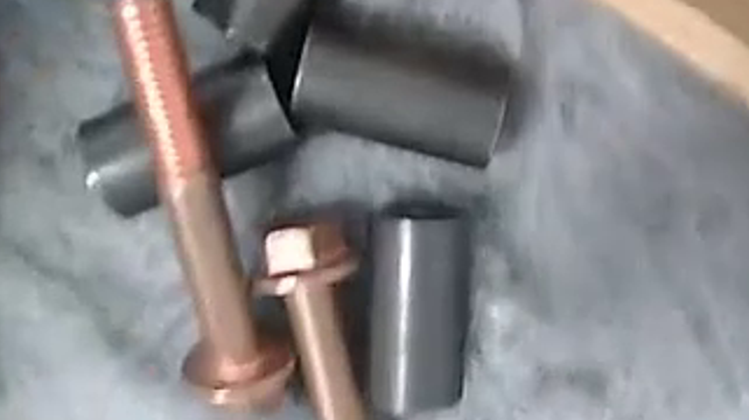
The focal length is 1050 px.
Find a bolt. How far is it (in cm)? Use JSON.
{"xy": [325, 355], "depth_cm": 18.9}
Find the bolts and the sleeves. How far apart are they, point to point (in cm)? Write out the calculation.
Bolts: at (166, 180), depth: about 17.1 cm
Sleeves: at (416, 309), depth: about 18.7 cm
Difference in the image plane: about 4.5 cm
Depth difference = 18.7 - 17.1 = 1.6 cm
Distance = sqrt(difference in the image plane^2 + depth difference^2) = sqrt(4.5^2 + 1.6^2) = 4.8 cm
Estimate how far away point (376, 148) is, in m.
0.192
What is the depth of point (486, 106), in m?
0.179
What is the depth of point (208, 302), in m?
0.181
